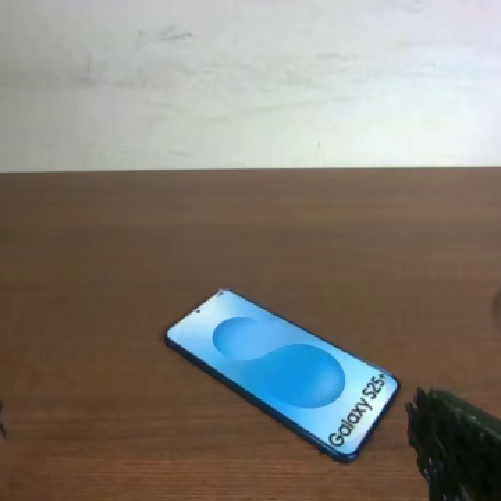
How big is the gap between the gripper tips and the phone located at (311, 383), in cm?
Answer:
~23 cm
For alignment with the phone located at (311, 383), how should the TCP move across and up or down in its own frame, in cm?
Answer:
7 cm right / 14 cm down
